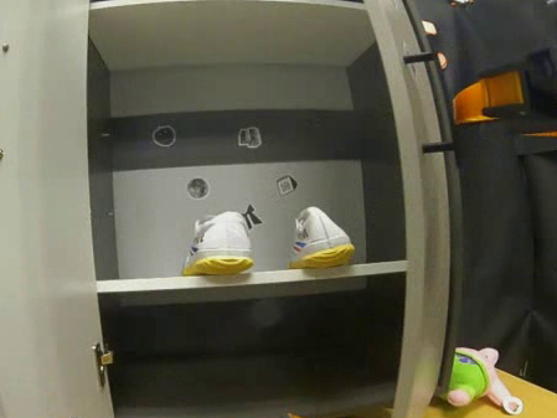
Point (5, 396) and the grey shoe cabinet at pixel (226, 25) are 62 centimeters apart.
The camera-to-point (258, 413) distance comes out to 43 centimeters.
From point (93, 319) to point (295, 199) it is 46 centimeters.
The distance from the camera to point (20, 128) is 26 centimeters.
